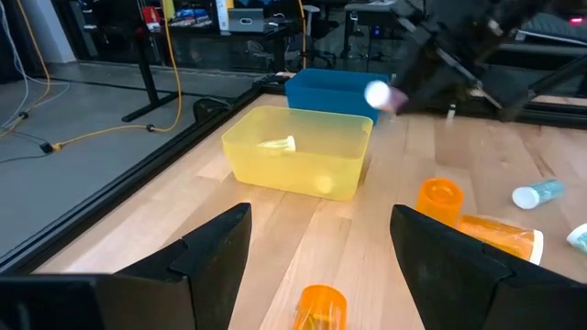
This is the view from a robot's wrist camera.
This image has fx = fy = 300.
- quick check: the orange bottle at (441, 198) left or right of the tool tip
- right
- fingertips to the orange bottle at (441, 198), forward component along the gripper's axis only? (in cm)
- 17.5 cm
